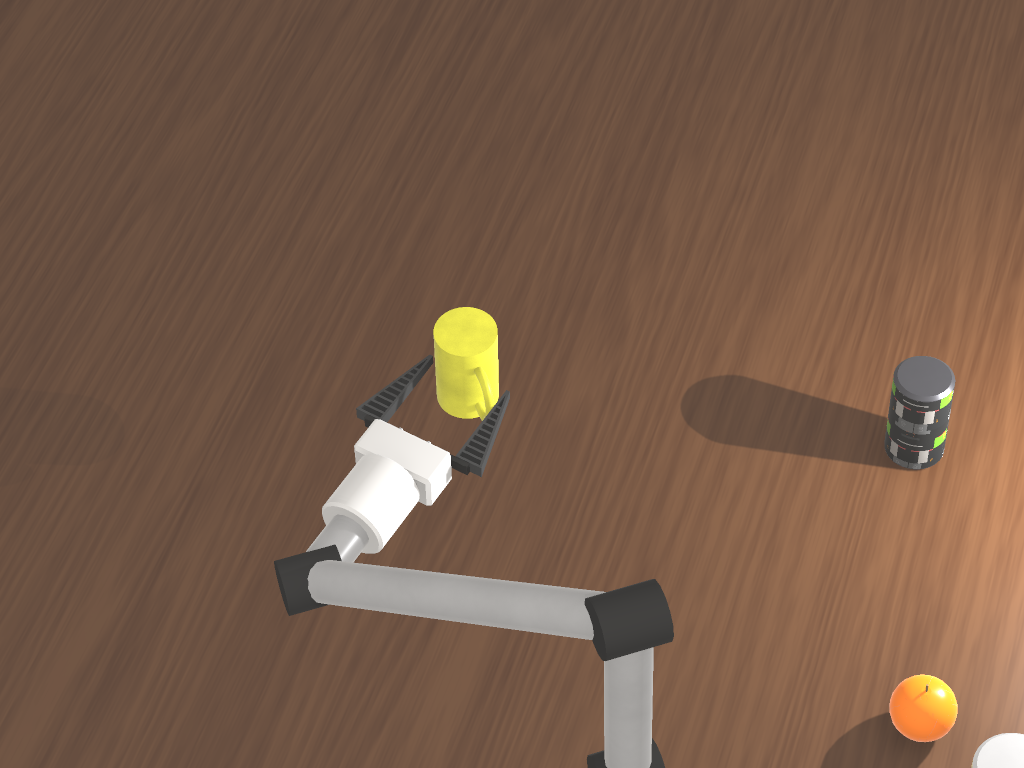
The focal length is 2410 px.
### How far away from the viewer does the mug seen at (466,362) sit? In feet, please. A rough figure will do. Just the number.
8

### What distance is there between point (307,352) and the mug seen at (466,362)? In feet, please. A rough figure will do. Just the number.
1

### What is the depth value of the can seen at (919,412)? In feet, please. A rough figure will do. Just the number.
8

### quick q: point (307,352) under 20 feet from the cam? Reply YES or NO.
YES

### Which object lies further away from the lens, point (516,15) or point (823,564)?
point (516,15)

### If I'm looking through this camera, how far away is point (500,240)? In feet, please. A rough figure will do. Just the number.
10

